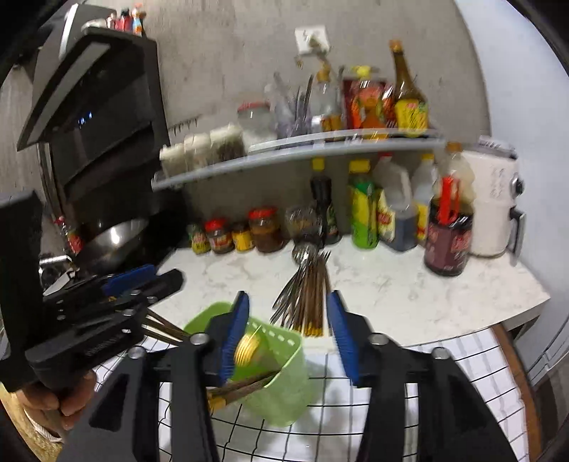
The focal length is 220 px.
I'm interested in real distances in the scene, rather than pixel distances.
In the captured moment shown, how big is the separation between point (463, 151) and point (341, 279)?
442mm

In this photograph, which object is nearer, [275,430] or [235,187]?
[275,430]

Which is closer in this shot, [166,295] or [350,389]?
[166,295]

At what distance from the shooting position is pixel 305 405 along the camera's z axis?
0.240 meters

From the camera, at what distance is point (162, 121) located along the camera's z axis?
22.32 inches

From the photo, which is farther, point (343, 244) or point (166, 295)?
point (343, 244)

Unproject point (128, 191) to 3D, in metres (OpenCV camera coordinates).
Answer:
(-0.645, -0.211, 0.704)

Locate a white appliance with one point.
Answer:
[494, 198]

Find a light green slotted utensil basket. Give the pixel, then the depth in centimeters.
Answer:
(280, 383), 17.9 centimeters

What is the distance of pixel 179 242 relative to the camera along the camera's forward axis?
31.58 inches

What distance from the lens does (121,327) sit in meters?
0.085

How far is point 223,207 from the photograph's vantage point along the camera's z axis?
704 millimetres

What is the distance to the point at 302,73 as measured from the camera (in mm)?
475

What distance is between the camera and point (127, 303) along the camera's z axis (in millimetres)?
106

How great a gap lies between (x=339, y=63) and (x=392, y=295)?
613 mm

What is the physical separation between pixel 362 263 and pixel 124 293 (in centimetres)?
51.9

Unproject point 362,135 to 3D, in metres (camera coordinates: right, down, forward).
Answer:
(0.173, -0.247, 0.443)

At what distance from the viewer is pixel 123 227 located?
755 millimetres

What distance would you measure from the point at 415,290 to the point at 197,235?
26.26 inches
